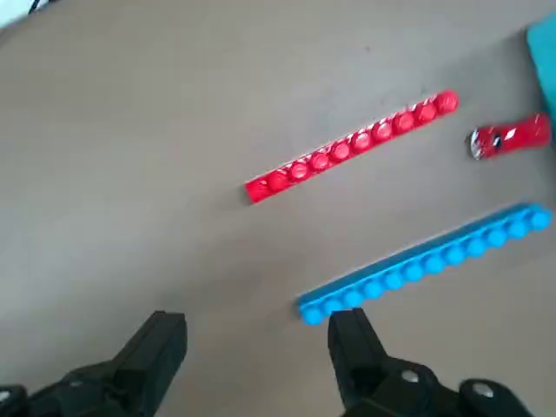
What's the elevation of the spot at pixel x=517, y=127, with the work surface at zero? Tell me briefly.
The spot at pixel x=517, y=127 is 21 mm above the work surface.
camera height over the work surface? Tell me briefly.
The lens's height over the work surface is 508 mm.
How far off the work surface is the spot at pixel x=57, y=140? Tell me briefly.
Relative to the work surface, the height of the spot at pixel x=57, y=140 is 0 mm.
